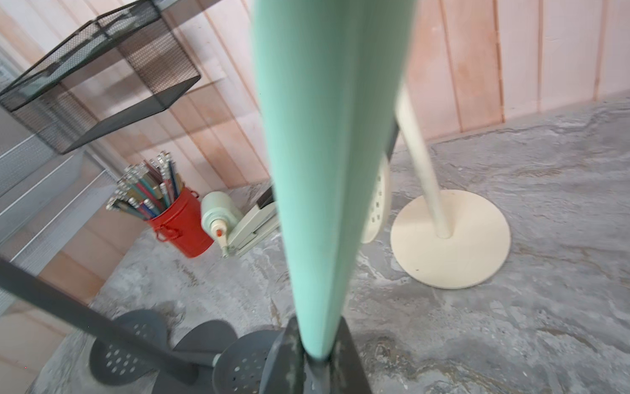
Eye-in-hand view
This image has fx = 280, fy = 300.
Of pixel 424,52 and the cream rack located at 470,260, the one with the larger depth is pixel 424,52.
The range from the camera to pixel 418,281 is 355 mm.
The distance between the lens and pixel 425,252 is 369 mm.
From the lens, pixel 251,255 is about 530 mm away.
